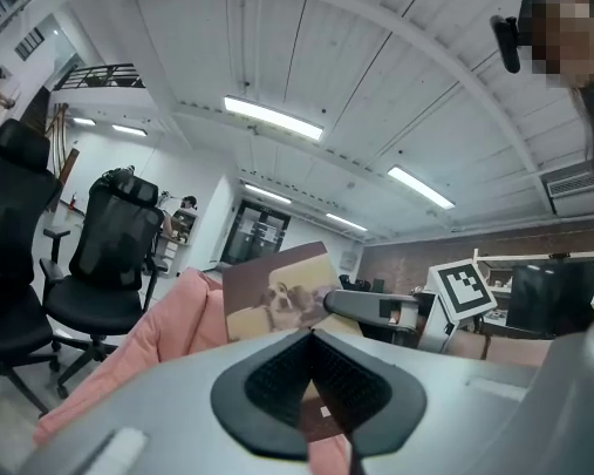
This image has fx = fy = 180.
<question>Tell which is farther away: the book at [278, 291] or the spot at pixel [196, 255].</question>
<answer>The spot at pixel [196, 255].</answer>
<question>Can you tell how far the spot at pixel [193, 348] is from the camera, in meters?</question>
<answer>0.522m.</answer>
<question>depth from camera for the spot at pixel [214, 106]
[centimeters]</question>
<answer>246.6cm.</answer>
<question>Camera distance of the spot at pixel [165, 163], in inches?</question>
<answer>136.5in.</answer>
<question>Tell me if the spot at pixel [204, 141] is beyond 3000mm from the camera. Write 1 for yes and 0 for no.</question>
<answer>1</answer>
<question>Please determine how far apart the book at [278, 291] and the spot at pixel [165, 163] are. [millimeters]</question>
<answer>4769mm.</answer>
